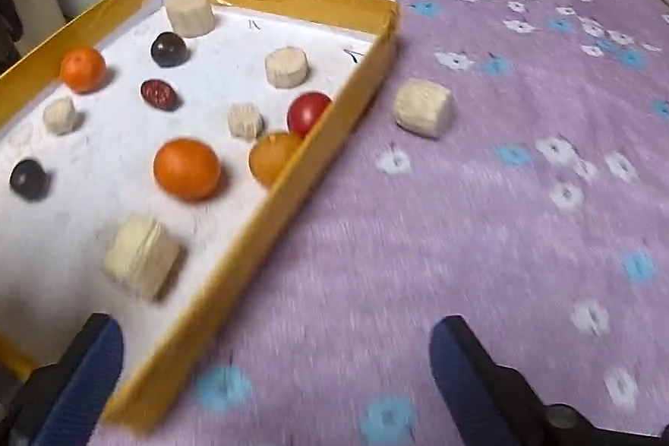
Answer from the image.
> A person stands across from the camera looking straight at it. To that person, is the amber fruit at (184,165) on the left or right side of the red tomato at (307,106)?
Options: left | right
right
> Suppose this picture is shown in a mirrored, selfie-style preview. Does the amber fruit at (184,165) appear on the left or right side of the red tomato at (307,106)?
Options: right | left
right
